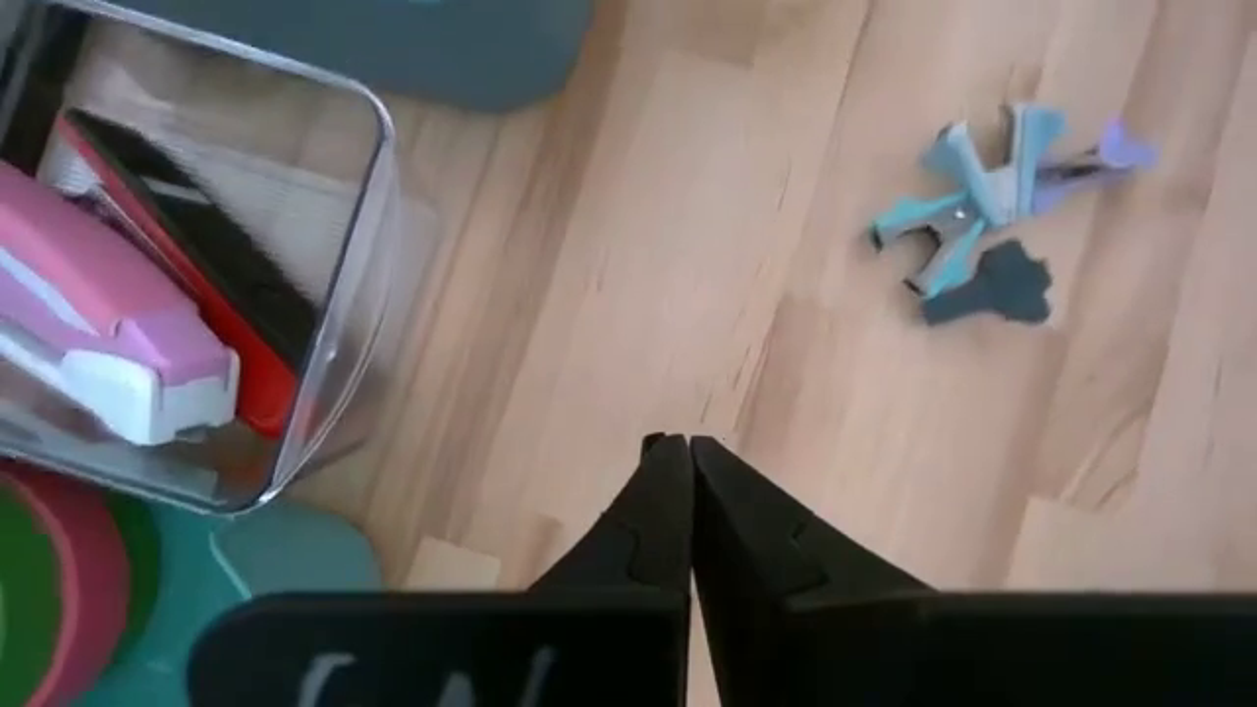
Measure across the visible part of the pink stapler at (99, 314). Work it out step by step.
Physical span ≈ 6.0 cm
Edge pixels: (49, 387), (142, 253)
Span in the image = √((142 - 49)² + (387 - 253)²) = 163 px
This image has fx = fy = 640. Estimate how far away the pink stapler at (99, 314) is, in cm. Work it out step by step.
Depth = focal length · physical span / span in the image = 640 · 6.0 / 163 = 23.6 cm
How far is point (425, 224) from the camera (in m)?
0.318
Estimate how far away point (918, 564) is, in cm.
29.6
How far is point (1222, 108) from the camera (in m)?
0.309
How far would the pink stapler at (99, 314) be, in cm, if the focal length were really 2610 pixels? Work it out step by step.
Depth = focal length · physical span / span in the image = 2610 · 6.0 / 163 = 96.1 cm
